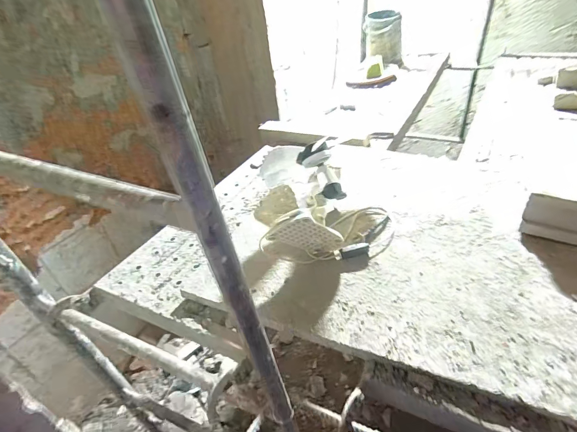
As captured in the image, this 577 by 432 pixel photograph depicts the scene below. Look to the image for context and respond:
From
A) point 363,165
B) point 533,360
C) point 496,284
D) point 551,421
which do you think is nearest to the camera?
point 551,421

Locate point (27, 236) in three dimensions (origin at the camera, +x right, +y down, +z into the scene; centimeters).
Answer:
(-74.8, 6.2, 113.0)

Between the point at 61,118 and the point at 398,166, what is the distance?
1020mm

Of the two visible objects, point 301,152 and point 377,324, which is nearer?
point 377,324

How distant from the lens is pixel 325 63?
5.660 feet

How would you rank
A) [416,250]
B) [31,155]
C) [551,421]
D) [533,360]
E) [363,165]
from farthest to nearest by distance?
[31,155], [363,165], [416,250], [533,360], [551,421]

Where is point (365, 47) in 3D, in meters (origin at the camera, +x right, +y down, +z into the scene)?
(0.406, -0.878, 1.784)

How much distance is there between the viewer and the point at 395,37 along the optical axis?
1574 mm

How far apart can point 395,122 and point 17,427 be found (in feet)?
3.753

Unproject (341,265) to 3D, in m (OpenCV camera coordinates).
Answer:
(0.106, 0.097, 0.671)

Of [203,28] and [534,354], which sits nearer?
[534,354]

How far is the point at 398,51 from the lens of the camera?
1603 millimetres

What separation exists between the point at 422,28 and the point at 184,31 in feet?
3.595

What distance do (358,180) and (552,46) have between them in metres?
1.693

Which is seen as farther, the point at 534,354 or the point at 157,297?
the point at 157,297

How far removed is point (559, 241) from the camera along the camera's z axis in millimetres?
600

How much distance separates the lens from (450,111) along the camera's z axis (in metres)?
2.144

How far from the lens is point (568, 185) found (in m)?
0.641

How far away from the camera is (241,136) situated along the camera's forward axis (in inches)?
70.83

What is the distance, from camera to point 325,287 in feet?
2.106

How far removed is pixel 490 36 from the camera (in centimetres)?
186.8

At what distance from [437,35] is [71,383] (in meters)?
2.139

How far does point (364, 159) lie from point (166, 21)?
930mm
